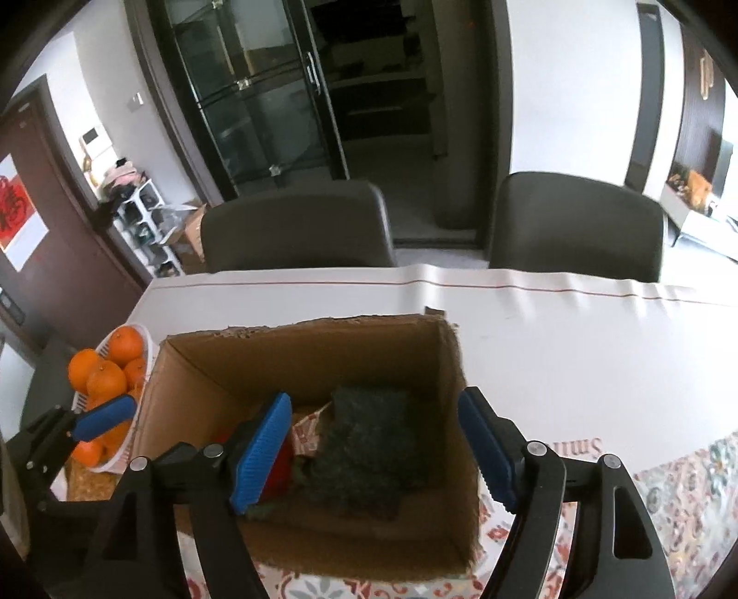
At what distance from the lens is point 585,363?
271 mm

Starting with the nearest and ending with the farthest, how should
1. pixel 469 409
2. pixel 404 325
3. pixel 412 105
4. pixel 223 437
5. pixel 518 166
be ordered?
pixel 469 409
pixel 404 325
pixel 223 437
pixel 518 166
pixel 412 105

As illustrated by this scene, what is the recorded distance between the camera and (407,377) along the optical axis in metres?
0.226

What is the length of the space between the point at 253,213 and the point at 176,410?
34.1cm

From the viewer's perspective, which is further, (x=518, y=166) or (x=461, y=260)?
(x=461, y=260)

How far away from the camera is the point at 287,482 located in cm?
22.1

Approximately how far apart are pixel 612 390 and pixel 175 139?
1782mm

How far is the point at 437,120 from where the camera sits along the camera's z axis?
3.508 ft

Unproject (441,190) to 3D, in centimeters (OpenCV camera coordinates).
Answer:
(36.3, -67.7, 138.1)

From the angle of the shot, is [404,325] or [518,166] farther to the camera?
[518,166]

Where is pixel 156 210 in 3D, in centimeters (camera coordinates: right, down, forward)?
(-125.6, -61.8, 120.6)

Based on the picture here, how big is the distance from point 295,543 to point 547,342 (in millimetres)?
338

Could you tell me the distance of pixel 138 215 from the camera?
114.2 centimetres

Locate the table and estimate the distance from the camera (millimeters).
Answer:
[577, 350], 283 millimeters

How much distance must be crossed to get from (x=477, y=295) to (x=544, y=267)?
0.485 ft

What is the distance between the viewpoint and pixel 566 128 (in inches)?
28.79

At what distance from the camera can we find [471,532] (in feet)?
0.312

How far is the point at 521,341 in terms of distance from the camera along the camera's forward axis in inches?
12.14
